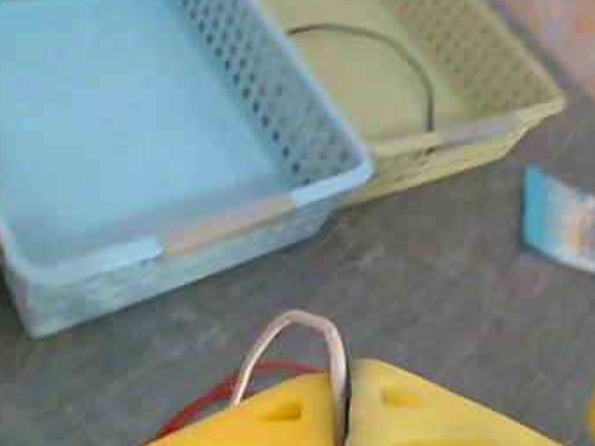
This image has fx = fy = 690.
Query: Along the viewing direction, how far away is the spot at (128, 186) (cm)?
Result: Approximately 45.5 cm.
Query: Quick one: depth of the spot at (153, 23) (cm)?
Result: Approximately 54.9 cm.
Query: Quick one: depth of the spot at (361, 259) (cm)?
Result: Approximately 48.1 cm.
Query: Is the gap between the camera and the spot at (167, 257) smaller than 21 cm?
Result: Nope.
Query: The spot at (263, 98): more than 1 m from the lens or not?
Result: Nope.
